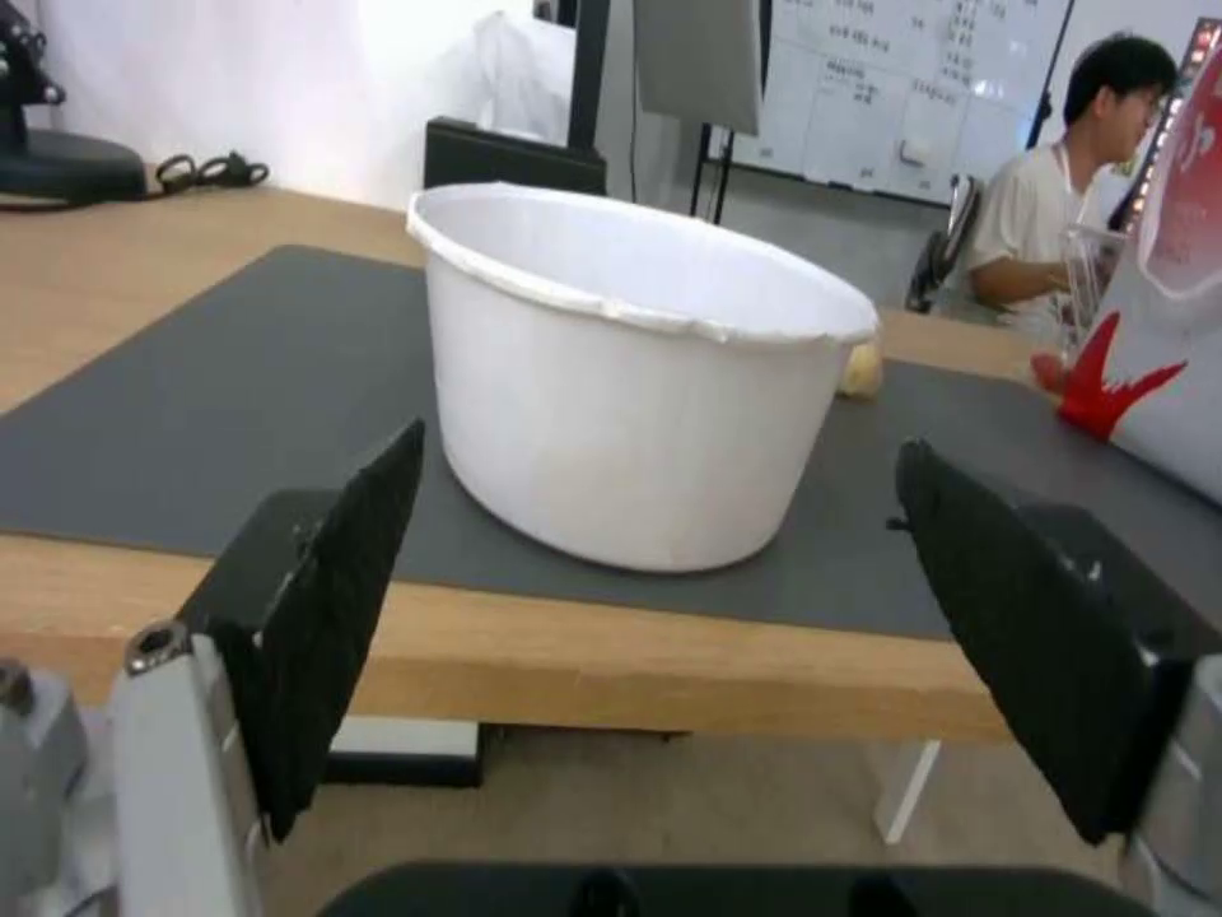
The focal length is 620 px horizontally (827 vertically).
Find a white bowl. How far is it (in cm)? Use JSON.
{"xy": [638, 361], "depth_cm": 23.0}
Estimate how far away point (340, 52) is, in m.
0.727
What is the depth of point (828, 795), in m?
1.283
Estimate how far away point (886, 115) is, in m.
2.829
